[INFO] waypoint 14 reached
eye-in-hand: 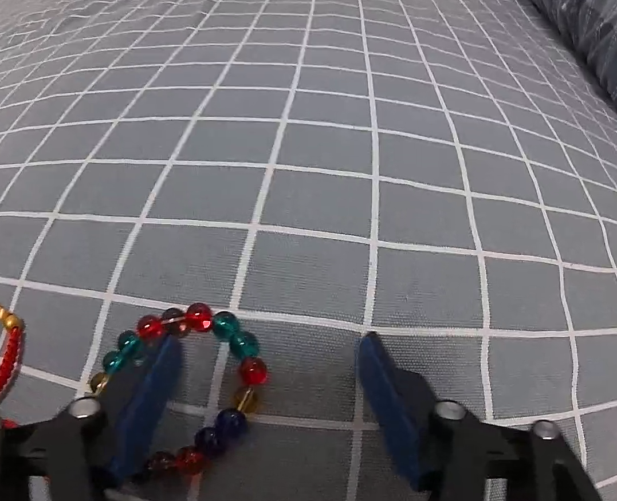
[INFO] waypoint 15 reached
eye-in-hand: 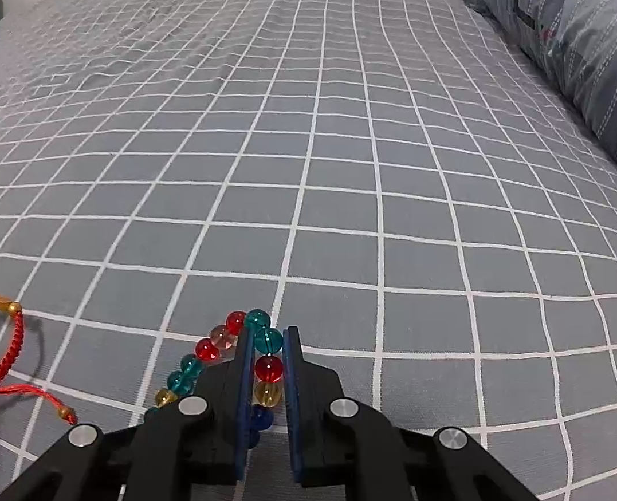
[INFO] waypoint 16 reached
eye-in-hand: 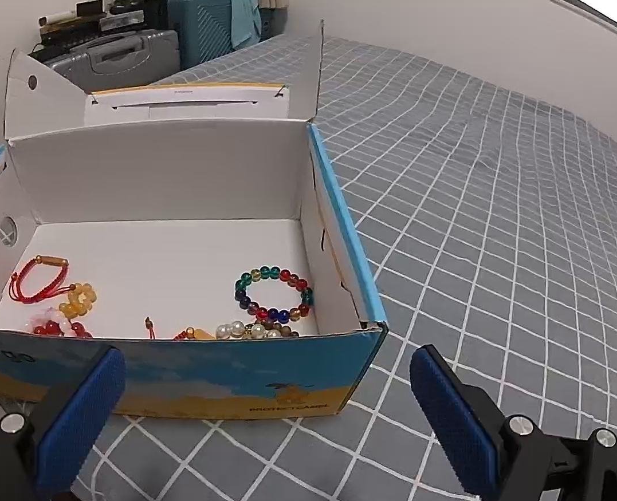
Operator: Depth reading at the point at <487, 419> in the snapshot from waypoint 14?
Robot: roughly 10.6cm
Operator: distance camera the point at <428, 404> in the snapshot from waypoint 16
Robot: roughly 9.4cm
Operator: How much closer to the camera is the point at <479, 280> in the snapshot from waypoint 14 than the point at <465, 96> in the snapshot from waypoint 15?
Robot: 21.8cm
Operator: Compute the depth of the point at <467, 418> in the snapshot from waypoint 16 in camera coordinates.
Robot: roughly 7.2cm
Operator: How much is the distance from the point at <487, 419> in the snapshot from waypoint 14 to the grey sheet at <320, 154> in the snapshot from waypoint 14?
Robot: roughly 14.0cm
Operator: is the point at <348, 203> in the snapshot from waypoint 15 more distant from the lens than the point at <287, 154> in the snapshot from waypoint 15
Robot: no
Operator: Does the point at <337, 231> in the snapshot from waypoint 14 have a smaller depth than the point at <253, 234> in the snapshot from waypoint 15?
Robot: yes
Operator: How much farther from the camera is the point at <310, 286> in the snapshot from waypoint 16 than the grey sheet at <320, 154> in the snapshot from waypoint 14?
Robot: 15.6cm
